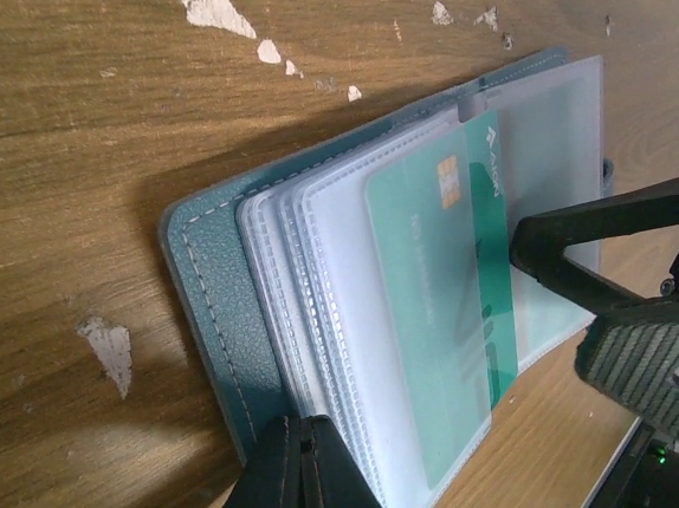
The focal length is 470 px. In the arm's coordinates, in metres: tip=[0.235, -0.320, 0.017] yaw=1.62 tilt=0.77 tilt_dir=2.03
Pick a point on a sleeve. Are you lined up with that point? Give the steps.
Sleeve: pixel (425, 310)
Where the gripper would land if lowered straight down: (278, 431)
Gap right in the image ≈ 0.031 m
Gap up in the image ≈ 0.024 m
Image right, in the arm's axes = (cos(yaw), sin(yaw)) = (cos(1.62), sin(1.62)) = (-0.049, 0.999)
Image up, in the arm's axes = (-sin(yaw), cos(yaw)) = (-0.999, -0.049)
Move = gap right * image right + gap up * image up = 0.031 * (-0.049, 0.999) + 0.024 * (-0.999, -0.049) = (-0.025, 0.030) m
Goal = tip + move = (0.235, -0.320) + (-0.025, 0.030) = (0.210, -0.290) m
Length of the move = sqrt((-0.025)^2 + 0.030^2) = 0.039 m
Lined up (within 0.02 m)? 0.039 >= 0.02, so no
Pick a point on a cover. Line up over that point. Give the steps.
Cover: pixel (206, 286)
Where the gripper would land if lowered straight down: (278, 431)
Gap right in the image ≈ -0.019 m
Gap up in the image ≈ 0.036 m
Image right, in the arm's axes = (cos(yaw), sin(yaw)) = (cos(1.62), sin(1.62)) = (-0.049, 0.999)
Image up, in the arm's axes = (-sin(yaw), cos(yaw)) = (-0.999, -0.049)
Move = gap right * image right + gap up * image up = -0.019 * (-0.049, 0.999) + 0.036 * (-0.999, -0.049) = (-0.035, -0.021) m
Goal = tip + move = (0.235, -0.320) + (-0.035, -0.021) = (0.200, -0.341) m
Length of the move = sqrt((-0.035)^2 + (-0.021)^2) = 0.041 m
Lined up to begin with (within 0.02 m)? 0.041 >= 0.02, so no
